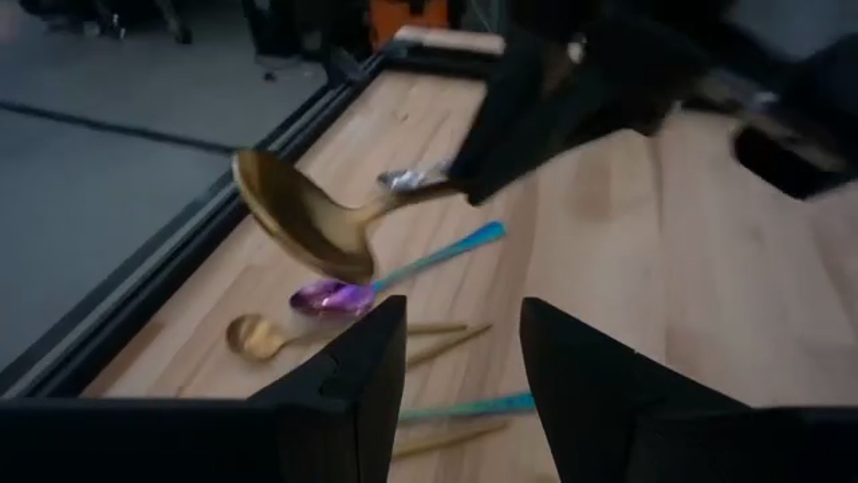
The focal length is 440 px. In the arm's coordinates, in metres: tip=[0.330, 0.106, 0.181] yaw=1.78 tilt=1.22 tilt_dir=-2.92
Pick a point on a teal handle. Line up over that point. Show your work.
Teal handle: at (390, 279)
Spot straight below the gripper: below the image
Offset right in the image ~ -0.050 m
Offset up in the image ~ 0.193 m
Image right, in the arm's axes = (cos(yaw), sin(yaw)) = (cos(1.78), sin(1.78)) = (-0.208, 0.978)
Image up, in the arm's axes = (-sin(yaw), cos(yaw)) = (-0.978, -0.208)
Move = offset right * image right + offset up * image up = -0.050 * (-0.208, 0.978) + 0.193 * (-0.978, -0.208) = (-0.178, -0.089) m
New position = tip + move = (0.330, 0.106) + (-0.178, -0.089) = (0.152, 0.017) m
Distance to move = sqrt((-0.178)**2 + (-0.089)**2) = 0.199 m
Already lined up (within 0.02 m)? 0.199 >= 0.02, so no
